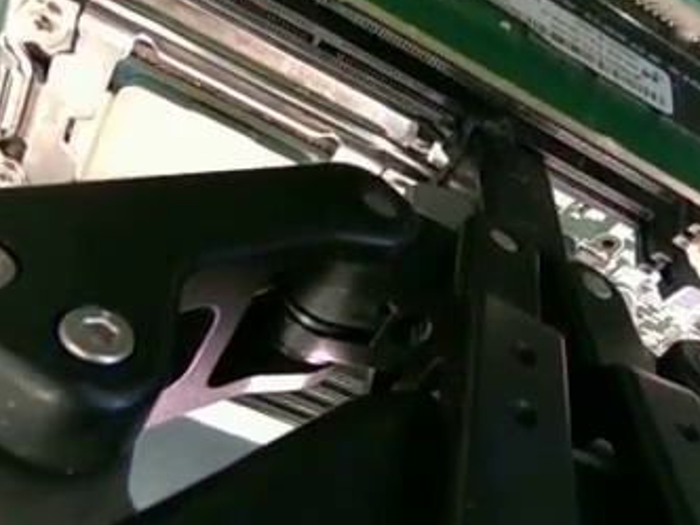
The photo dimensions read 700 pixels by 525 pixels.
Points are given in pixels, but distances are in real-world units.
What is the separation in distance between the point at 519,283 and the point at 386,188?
2.5 centimetres

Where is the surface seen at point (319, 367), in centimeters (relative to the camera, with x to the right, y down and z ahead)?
(-0.4, 1.4, 11.6)

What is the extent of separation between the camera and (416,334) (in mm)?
108

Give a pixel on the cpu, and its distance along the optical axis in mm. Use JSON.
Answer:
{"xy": [186, 135], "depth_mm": 161}

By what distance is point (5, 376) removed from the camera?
2.87 inches

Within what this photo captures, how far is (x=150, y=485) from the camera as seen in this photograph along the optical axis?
24.6 centimetres

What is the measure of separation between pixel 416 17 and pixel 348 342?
0.044 m

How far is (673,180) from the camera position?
110 millimetres

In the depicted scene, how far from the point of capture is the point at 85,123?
16.5 cm

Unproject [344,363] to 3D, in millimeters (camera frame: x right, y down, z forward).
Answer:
(0, 14, 118)

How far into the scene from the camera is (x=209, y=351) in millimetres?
105

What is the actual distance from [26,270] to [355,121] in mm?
87

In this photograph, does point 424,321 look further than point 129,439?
Yes

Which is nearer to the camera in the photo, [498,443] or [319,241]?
[498,443]

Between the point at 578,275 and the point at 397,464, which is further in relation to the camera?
the point at 578,275

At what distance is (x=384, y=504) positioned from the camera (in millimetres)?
76

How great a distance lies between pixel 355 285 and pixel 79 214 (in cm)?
3.7

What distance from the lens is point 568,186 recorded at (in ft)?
0.504
